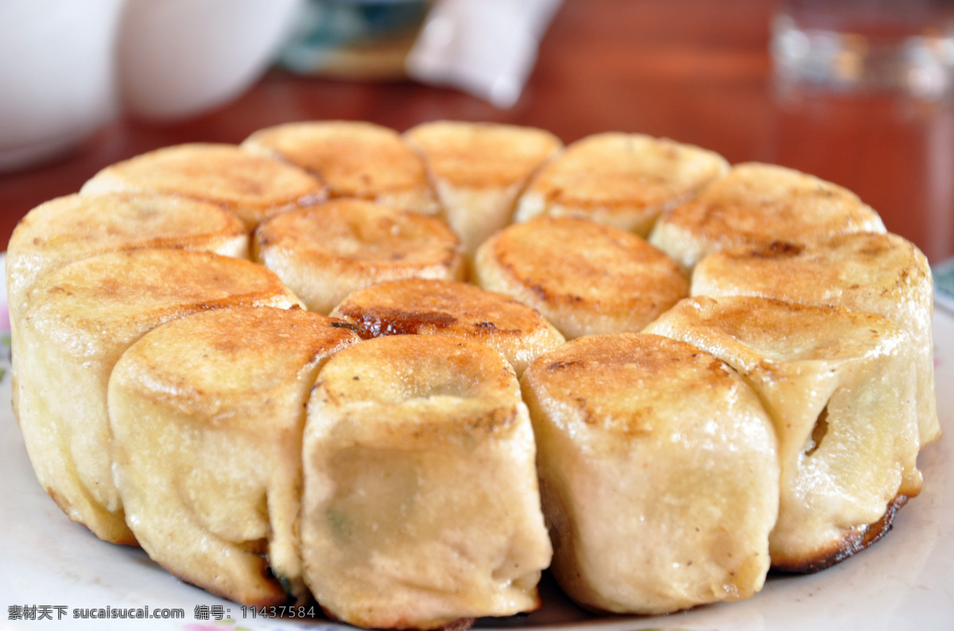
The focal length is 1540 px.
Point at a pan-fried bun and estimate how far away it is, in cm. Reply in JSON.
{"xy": [220, 444], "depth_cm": 27.9}
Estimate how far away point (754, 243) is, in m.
0.347
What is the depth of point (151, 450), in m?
0.284
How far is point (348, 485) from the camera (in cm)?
27.5
